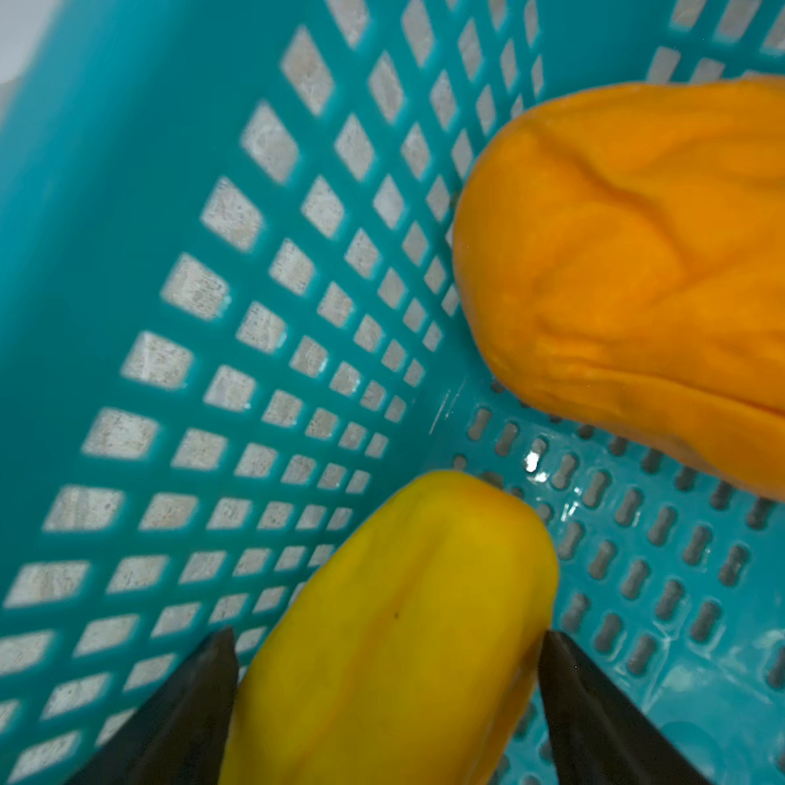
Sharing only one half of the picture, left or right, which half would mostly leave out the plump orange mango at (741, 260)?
left
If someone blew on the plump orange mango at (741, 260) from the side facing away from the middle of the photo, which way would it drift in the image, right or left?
left
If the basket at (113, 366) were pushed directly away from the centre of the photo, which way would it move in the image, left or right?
left
